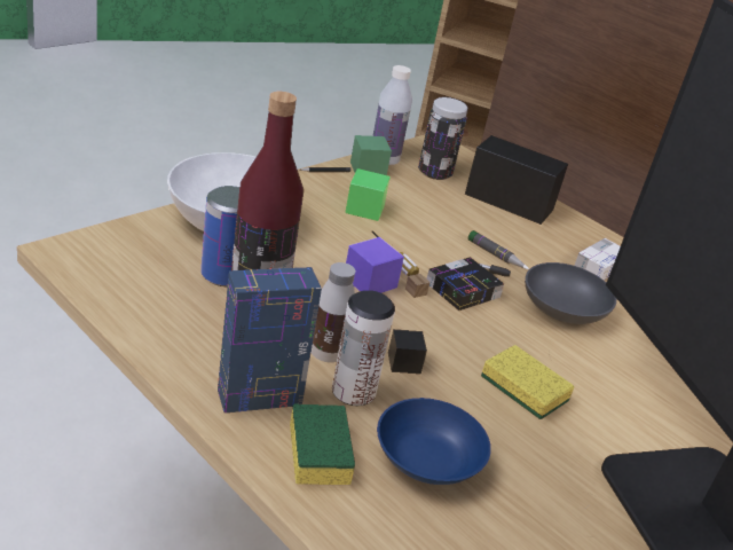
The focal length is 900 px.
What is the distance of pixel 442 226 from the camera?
4.722 ft

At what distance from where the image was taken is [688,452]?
107.1 cm

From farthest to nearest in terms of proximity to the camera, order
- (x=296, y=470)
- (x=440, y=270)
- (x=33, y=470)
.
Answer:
(x=33, y=470)
(x=440, y=270)
(x=296, y=470)

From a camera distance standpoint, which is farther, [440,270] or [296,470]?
[440,270]

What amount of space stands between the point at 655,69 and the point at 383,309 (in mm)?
847

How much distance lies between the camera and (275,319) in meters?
0.952

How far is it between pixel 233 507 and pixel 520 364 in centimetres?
77.0

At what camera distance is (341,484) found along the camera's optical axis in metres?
0.947

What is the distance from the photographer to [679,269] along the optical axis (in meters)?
1.017

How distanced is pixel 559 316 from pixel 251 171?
0.475 meters

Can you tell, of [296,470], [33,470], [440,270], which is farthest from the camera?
[33,470]

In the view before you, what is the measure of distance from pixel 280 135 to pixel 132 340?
0.307 m

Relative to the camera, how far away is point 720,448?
3.613 ft

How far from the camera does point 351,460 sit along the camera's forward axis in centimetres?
93.8

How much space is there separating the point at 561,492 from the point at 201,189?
0.697 m

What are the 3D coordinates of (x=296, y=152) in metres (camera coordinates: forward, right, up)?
(2.916, -0.227, 0.394)

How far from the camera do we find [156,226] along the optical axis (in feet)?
4.269

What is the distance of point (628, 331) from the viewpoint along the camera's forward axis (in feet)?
4.194

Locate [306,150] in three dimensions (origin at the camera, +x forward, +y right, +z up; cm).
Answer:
(294.2, -19.6, 40.5)

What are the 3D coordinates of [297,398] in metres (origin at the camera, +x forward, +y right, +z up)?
(1.030, -0.079, -0.140)

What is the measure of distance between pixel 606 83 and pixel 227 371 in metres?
0.994
